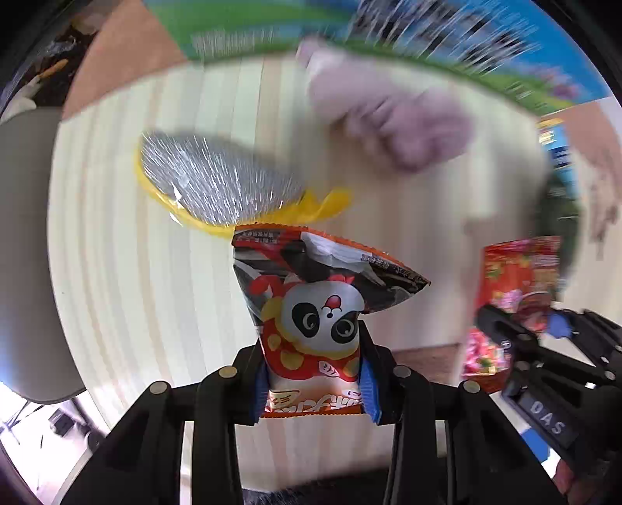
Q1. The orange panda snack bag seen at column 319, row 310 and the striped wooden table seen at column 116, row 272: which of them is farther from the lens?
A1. the striped wooden table

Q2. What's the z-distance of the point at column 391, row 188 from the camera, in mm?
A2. roughly 128 mm

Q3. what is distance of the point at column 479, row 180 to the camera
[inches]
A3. roughly 5.1 in

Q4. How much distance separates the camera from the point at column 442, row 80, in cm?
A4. roughly 11.7 cm

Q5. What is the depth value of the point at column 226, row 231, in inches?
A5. roughly 5.0 in

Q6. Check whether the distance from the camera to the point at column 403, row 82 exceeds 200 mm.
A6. no

